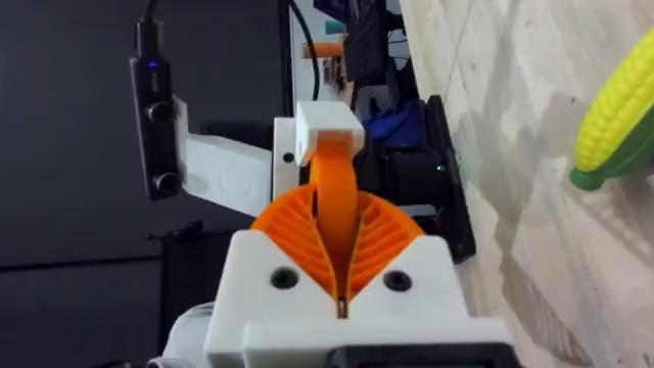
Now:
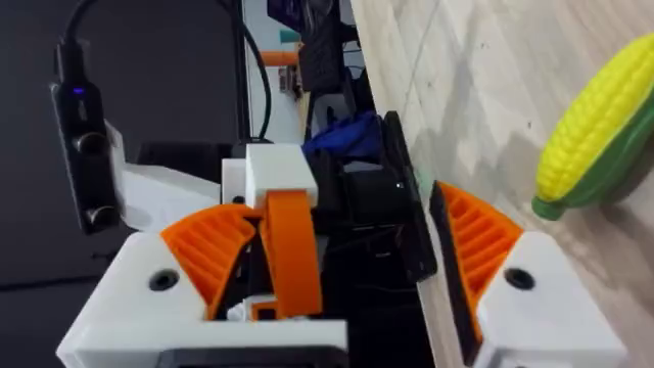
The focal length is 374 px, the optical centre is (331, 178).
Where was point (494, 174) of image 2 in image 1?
[535, 151]
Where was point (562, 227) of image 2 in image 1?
[602, 198]
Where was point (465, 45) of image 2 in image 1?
[508, 20]
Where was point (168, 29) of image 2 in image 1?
[218, 22]
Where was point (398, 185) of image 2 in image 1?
[438, 168]
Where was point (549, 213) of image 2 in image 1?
[587, 184]
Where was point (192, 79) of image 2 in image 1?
[240, 71]
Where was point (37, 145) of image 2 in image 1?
[100, 133]
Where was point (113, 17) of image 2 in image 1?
[169, 13]
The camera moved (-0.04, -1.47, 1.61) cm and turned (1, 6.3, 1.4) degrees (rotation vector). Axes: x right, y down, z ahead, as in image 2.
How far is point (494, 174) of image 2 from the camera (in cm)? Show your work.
Same point in image 1: (535, 151)
Lens distortion: small
Without the rotation = (535, 151) rotated by (-1, -6.3, -1.4) degrees = (484, 155)
Shift in y = 155 − 174 = -19 px
Pixels from centre = 155 − 178 = -23 px
Depth = (focal length × move down − pixels from centre × move ahead) / shift = (374 × (-1.47) − (-23) × 1.61) / (-19) = (-549.78 − (-37.03)) / (-19) = -512.75 / (-19) = 27.0 cm
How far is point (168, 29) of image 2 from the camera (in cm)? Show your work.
Same point in image 1: (218, 22)
Lens distortion: small
Without the rotation = (218, 22) rotated by (-1, -6.3, -1.4) degrees = (168, 27)
Shift in y = 27 − 29 = -2 px, too small to triangulate
Depth ≈ 265.5 cm
